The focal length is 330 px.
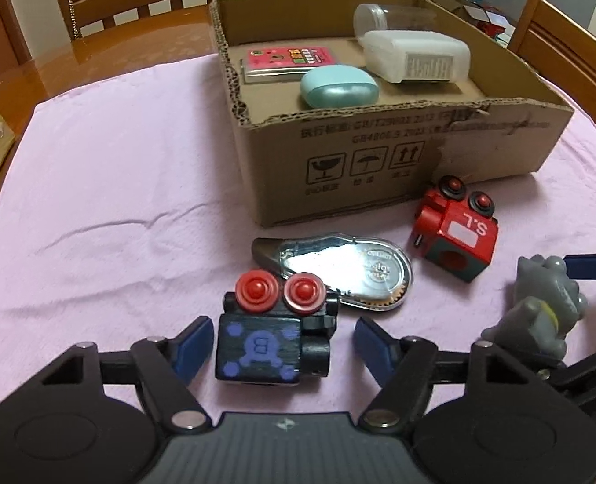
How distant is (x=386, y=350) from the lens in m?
0.11

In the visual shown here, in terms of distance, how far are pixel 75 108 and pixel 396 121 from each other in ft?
1.03

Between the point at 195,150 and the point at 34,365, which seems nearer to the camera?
the point at 34,365

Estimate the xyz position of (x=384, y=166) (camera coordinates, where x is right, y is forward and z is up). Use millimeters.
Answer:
(47, 172, 41)

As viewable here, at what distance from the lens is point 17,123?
0.859 ft

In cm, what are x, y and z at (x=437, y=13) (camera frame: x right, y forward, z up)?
(16.2, 28.1, 26.0)

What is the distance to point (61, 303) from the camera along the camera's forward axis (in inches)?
6.17

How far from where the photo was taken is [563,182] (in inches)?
9.21

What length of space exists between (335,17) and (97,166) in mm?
292

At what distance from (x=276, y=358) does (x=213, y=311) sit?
0.06 m

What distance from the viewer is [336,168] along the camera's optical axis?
0.531 feet

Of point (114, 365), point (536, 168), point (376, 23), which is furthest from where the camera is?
point (376, 23)

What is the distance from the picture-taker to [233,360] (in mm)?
120

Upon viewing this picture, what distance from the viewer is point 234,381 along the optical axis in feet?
0.39

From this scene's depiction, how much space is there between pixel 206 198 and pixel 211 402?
12.3cm

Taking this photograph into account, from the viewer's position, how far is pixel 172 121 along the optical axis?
0.24 metres

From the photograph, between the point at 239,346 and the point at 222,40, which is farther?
the point at 222,40
